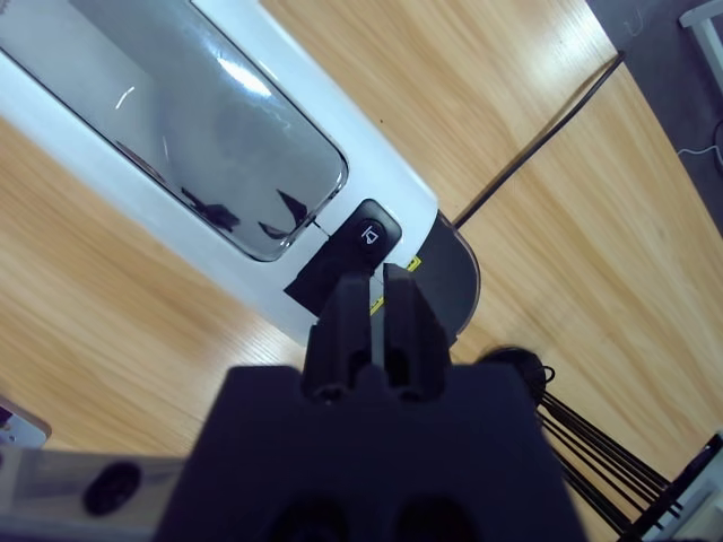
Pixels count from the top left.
Measured in 3D, the distance from the spot at (650, 232) to the spot at (55, 428) is 70 centimetres.
Measured in 3D, the distance from the spot at (242, 352) to the spot at (597, 160) is 44 centimetres.
Measured in 3D, the distance from the spot at (691, 163) to the spot at (266, 148) is 177 centimetres.
For the spot at (242, 352) versus the spot at (691, 163), closer to the camera is the spot at (242, 352).
The z-distance from the camera to the spot at (266, 148) is 11 centimetres.
